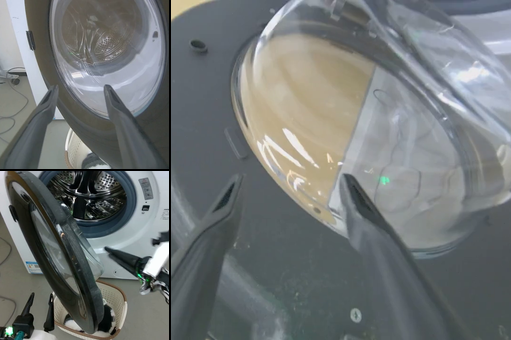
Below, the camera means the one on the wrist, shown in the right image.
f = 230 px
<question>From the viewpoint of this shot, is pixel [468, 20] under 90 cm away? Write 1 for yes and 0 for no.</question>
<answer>1</answer>
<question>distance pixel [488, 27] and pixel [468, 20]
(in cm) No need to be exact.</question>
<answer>approx 3 cm</answer>
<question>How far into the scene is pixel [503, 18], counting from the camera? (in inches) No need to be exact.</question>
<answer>That's 14 in.</answer>
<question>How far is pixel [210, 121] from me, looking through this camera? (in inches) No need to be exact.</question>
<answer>Somewhere near 6 in.</answer>
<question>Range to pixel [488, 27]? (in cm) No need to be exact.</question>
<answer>I'd estimate 39 cm.</answer>
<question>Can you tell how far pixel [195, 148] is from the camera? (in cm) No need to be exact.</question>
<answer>Close to 15 cm.</answer>
